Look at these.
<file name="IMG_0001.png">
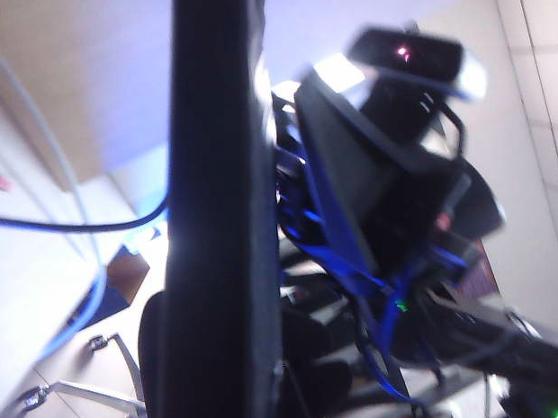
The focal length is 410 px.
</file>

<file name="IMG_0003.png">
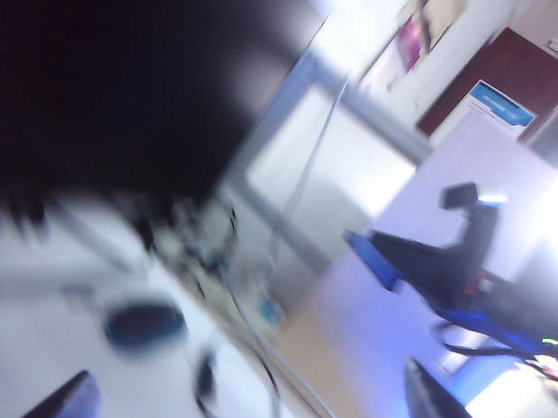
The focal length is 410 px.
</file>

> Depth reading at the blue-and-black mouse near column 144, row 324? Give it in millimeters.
~441 mm
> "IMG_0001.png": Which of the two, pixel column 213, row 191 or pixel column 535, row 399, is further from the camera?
pixel column 535, row 399
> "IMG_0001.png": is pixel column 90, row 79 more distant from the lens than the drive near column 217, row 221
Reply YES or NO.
YES
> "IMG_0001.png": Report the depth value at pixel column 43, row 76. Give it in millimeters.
~420 mm
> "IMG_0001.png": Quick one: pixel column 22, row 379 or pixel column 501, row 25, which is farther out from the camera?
pixel column 501, row 25
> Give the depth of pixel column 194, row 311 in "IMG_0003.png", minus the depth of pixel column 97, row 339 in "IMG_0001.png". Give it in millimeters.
-1240 mm
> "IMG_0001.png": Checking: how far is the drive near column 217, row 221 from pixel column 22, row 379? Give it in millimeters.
~327 mm
